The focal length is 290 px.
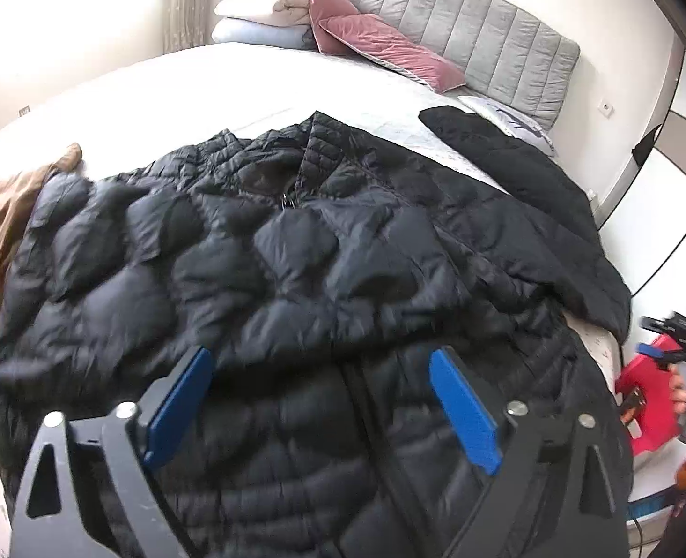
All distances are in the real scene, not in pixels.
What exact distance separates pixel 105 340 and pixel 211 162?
0.781ft

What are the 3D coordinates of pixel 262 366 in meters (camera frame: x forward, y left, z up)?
(0.164, 0.048, -0.053)

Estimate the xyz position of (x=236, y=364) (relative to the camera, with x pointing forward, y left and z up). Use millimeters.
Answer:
(155, 62, -50)

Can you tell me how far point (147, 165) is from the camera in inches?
11.42

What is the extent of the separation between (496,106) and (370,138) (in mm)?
894

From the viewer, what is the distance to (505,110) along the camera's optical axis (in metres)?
0.898

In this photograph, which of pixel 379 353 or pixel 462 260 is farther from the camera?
pixel 462 260

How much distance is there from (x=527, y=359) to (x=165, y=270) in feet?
1.027

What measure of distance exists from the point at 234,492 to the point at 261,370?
0.080 meters

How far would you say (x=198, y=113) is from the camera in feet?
1.325

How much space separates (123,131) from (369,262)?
0.472m

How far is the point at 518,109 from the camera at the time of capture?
3.556ft

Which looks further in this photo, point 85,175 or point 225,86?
point 225,86

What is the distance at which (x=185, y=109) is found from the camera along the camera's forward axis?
1.337 feet

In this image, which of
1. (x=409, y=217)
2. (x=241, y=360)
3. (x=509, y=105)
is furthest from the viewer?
(x=509, y=105)

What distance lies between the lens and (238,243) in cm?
21.0

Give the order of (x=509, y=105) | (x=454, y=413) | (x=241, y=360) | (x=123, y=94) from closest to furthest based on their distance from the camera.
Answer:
(x=454, y=413) → (x=241, y=360) → (x=123, y=94) → (x=509, y=105)

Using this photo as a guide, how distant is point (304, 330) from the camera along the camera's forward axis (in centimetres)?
17.9

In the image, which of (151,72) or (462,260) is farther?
(151,72)

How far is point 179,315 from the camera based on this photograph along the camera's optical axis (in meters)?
0.158

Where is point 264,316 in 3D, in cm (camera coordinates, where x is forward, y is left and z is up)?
(17.9, 5.0, -2.4)

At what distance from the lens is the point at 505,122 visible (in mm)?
785

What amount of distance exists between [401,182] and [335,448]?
0.978ft
